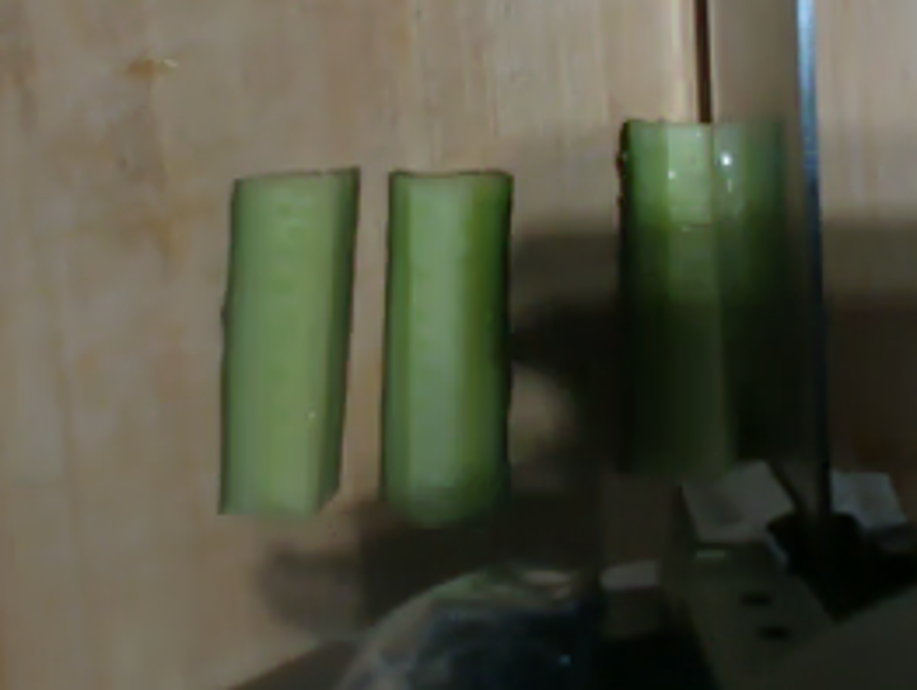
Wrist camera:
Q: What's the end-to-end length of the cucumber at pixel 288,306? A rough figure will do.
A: 0.06 m.
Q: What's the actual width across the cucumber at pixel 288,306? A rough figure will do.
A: 0.02 m.
